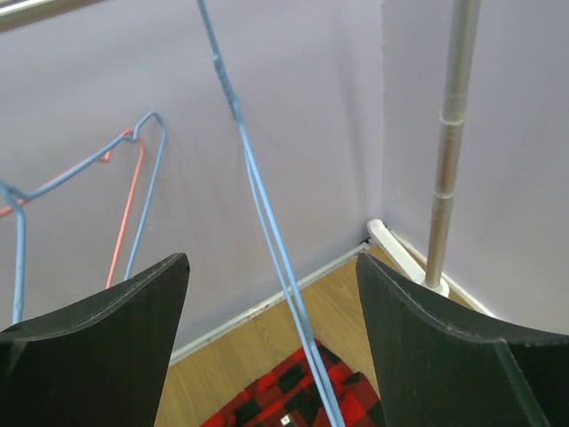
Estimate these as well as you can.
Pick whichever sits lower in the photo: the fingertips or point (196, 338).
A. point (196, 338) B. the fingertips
A
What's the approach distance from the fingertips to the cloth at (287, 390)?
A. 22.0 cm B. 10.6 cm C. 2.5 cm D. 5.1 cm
D
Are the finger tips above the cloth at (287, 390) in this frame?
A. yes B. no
A
